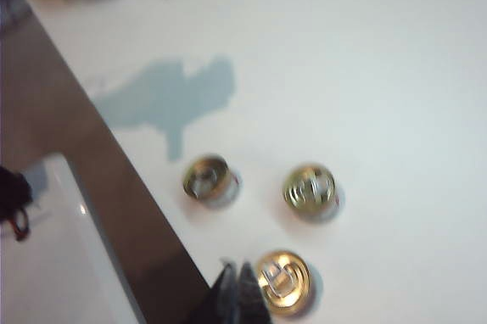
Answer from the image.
How far forward of the tool tip is the lid at pixel (284,282), along the tool axis (cm)? About 15.1cm.
to reach the lid at pixel (284,282) do the jaws go right? (yes/no) Yes.
